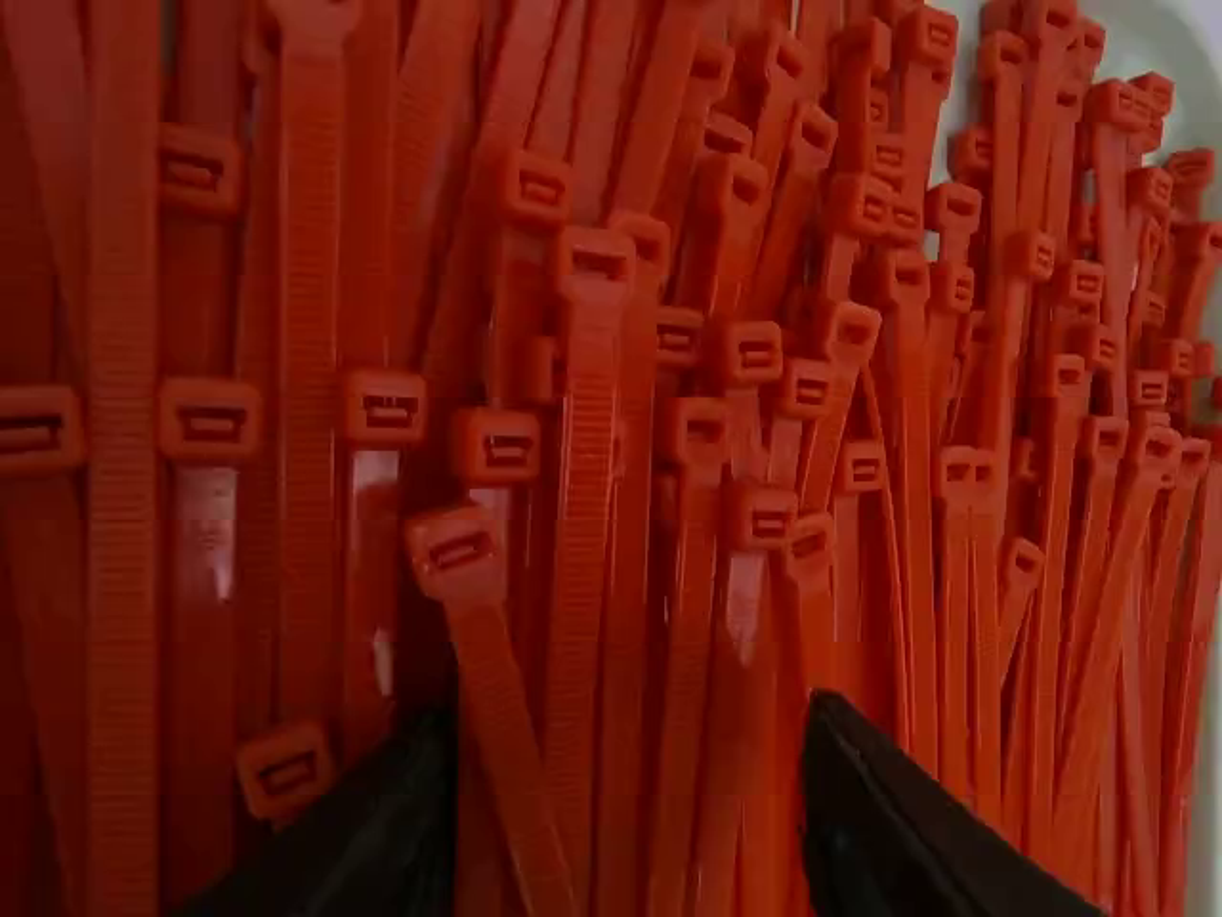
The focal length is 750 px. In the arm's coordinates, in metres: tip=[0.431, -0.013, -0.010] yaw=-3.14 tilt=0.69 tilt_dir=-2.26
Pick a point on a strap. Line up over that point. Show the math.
Strap: at (125, 29)
Spot straight below the gripper: (628, 734)
Gap right in the picture ≈ -0.056 m
Gap up in the picture ≈ 0.076 m
Picture right, in the arm's axes = (cos(yaw), sin(yaw)) = (cos(-3.14), sin(-3.14)) = (-1.000, -0.002)
Picture up, in the arm's axes = (-sin(yaw), cos(yaw)) = (0.002, -1.000)
Move = gap right × picture right + gap up × picture up = -0.056 × (-1.000, -0.002) + 0.076 × (0.002, -1.000) = (0.056, -0.076) m
Target = tip + move = (0.431, -0.013) + (0.056, -0.076) = (0.487, -0.089) m
Distance to move = √(0.056² + (-0.076)²) = 0.094 m
Already lined up (within 0.02 m)? 0.094 ≥ 0.02, so no
